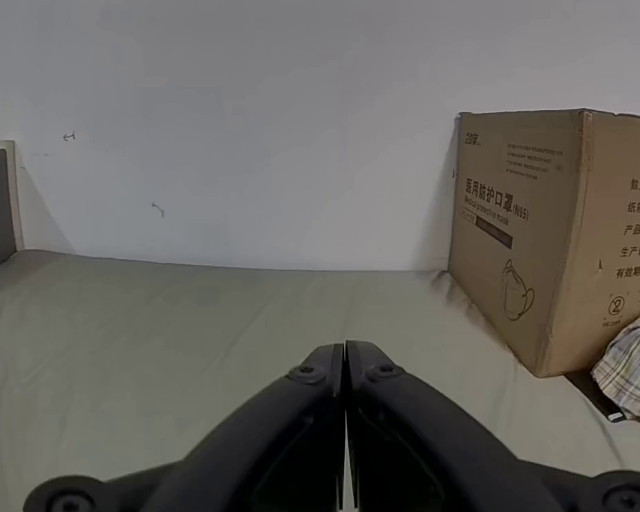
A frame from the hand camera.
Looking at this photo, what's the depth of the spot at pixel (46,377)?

About 0.593 m

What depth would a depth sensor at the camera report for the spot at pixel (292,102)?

About 1.067 m

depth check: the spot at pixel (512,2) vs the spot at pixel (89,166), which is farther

The spot at pixel (89,166)

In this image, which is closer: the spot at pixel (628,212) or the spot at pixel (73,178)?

The spot at pixel (628,212)

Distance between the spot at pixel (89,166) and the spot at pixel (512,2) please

About 1.476 m

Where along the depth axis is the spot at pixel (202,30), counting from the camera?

About 0.994 m

